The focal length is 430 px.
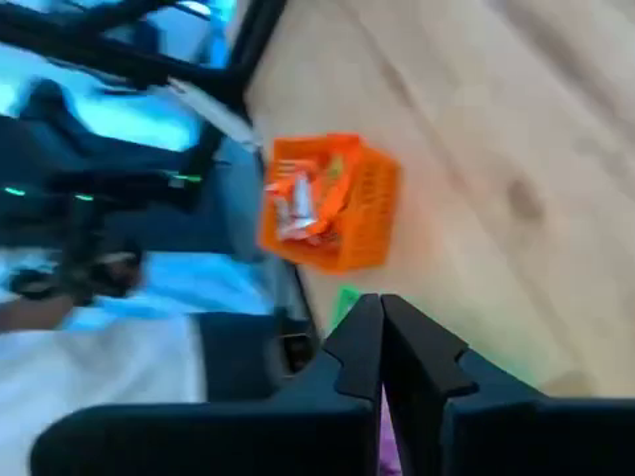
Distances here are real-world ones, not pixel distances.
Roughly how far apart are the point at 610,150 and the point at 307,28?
0.401m

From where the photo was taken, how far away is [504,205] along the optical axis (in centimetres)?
28.1

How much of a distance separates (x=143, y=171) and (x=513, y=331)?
2.171 ft

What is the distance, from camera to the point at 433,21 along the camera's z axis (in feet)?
1.142

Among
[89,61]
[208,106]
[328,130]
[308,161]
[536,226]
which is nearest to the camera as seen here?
[536,226]

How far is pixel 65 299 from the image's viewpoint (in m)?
0.625

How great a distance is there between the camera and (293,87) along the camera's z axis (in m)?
0.541

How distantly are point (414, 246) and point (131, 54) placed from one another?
18.10 inches

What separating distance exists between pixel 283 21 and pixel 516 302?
48.7cm

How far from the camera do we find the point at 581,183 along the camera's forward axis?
24.0 centimetres

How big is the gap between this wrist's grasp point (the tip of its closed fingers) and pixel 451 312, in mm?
221

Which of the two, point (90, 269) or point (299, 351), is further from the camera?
point (90, 269)

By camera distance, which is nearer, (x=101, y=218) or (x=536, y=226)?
(x=536, y=226)

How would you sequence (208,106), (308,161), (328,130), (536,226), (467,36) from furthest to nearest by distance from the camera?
(208,106) > (328,130) > (308,161) > (467,36) > (536,226)

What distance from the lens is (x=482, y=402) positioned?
55 mm

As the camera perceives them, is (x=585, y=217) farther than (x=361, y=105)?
No

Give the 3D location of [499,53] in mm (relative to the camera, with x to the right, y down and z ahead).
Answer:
(128, -130, 293)

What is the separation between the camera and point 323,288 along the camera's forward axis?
0.450 meters

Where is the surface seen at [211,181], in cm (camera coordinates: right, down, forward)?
(-19.5, -10.4, 81.0)

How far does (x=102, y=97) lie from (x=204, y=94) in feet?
9.392

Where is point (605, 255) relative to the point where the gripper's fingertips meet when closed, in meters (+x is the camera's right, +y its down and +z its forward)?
(0.141, -0.009, 0.118)

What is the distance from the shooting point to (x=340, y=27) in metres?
0.463

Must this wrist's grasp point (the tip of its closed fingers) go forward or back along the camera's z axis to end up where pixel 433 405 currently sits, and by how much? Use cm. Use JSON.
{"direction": "back", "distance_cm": 4.6}

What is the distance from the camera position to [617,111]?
0.226 metres

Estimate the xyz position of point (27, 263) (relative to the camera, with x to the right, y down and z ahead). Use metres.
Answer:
(-0.404, 0.036, 0.623)

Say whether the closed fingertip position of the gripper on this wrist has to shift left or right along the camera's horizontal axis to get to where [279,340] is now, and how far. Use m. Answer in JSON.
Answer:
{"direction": "left", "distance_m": 0.054}
